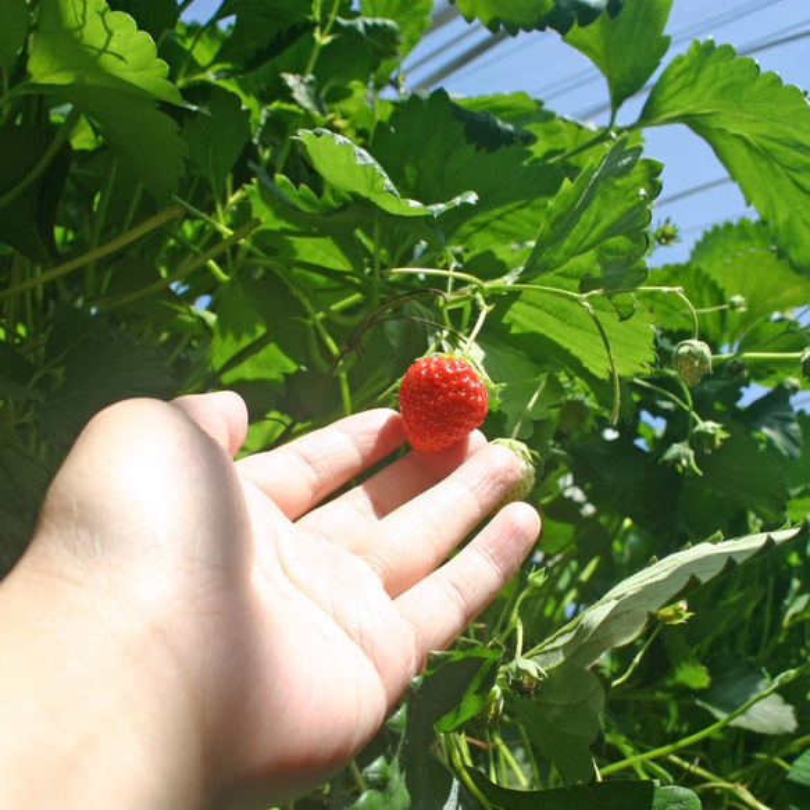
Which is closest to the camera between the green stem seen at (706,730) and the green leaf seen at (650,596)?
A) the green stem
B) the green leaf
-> B)
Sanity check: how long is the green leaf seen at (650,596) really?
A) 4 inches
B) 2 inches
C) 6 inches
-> A)
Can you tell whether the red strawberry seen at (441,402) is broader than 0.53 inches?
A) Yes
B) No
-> A)
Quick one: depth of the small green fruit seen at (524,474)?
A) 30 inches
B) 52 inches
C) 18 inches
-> C)
